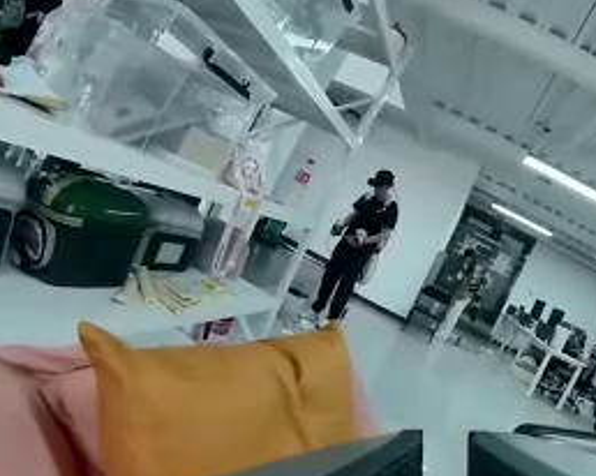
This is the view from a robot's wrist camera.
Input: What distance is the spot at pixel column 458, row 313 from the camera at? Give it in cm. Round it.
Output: 415 cm
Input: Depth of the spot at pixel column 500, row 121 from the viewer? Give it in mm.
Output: 3363 mm
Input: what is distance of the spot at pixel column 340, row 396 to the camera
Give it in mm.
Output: 467 mm
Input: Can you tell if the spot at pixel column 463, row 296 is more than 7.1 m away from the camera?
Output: nope
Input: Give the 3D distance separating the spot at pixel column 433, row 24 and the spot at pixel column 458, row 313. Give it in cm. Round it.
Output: 341 cm
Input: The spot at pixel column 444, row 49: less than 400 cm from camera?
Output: yep
